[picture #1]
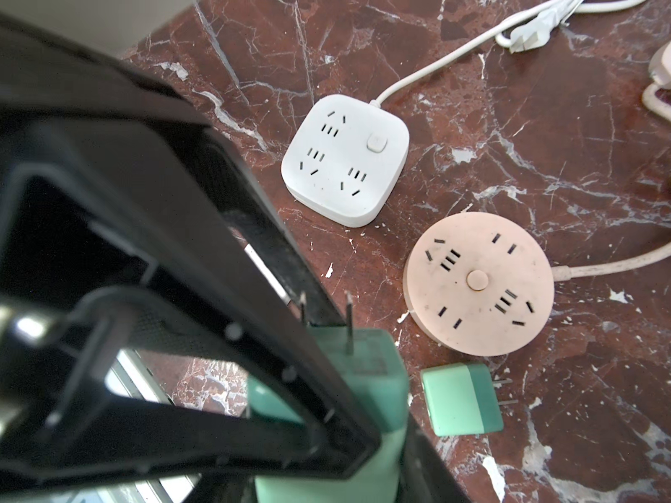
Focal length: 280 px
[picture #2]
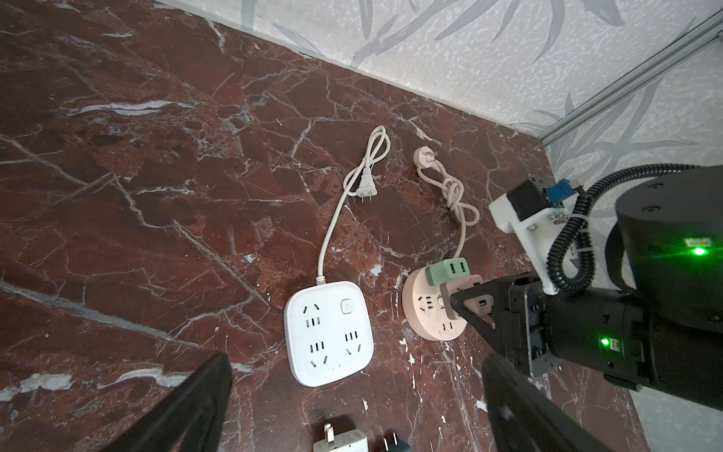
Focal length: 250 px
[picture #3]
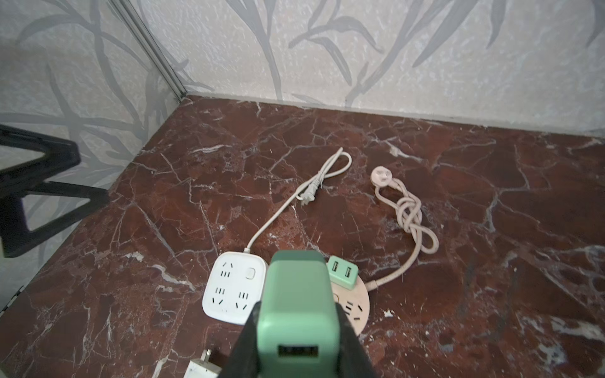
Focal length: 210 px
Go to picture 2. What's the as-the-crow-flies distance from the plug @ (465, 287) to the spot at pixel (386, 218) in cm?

16.3

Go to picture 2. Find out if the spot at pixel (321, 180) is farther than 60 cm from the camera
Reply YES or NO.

NO

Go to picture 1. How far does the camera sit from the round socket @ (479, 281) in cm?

21.4

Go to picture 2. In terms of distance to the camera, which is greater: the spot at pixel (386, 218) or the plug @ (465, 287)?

spot at pixel (386, 218)

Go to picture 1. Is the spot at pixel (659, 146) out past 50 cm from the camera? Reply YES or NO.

NO

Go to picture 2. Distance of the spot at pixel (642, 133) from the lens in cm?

57.4

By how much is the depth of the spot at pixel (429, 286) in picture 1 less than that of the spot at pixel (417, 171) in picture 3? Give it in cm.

20.2

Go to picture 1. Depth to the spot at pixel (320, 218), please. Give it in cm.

27.3

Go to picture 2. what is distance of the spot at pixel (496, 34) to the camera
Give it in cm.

49.8

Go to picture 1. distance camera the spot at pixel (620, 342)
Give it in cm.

22.1

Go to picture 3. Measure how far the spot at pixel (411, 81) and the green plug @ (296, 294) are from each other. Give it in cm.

53.7

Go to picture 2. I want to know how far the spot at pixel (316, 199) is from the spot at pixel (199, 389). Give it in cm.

31.1

